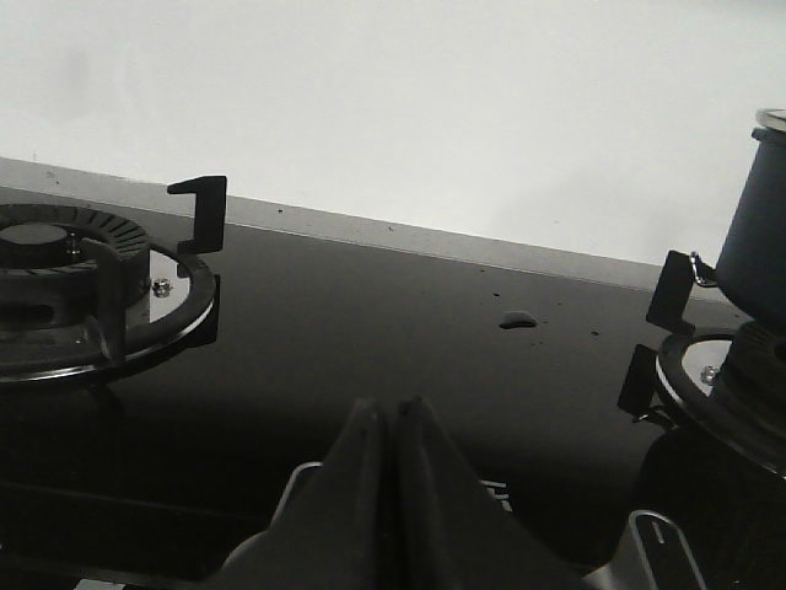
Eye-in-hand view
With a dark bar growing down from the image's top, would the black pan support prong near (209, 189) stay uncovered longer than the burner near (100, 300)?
no

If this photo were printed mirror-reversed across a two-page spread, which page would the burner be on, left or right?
right

